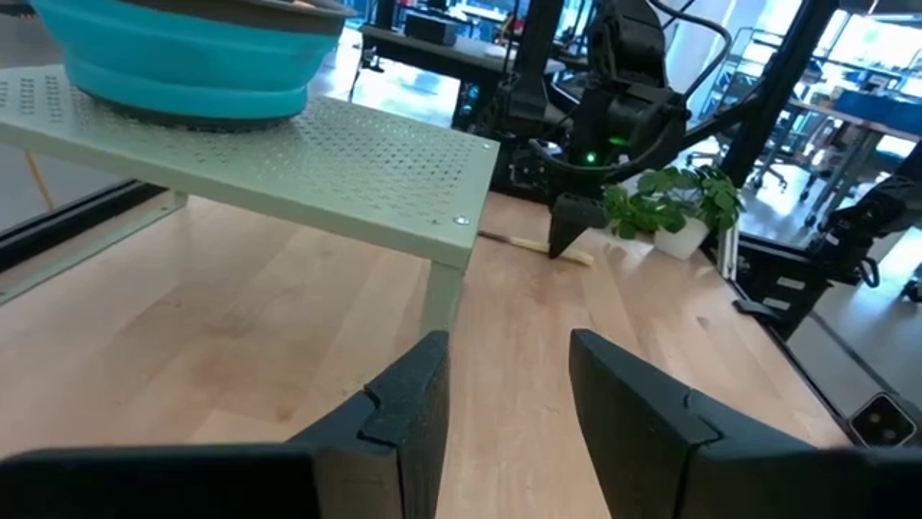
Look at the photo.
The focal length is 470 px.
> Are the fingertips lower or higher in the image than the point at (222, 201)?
lower
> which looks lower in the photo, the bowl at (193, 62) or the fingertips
the fingertips
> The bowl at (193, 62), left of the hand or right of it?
left
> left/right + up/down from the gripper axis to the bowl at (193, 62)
left: 6.1 inches, then up: 2.8 inches
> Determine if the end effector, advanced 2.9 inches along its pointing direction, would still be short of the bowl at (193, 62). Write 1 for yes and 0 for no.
1
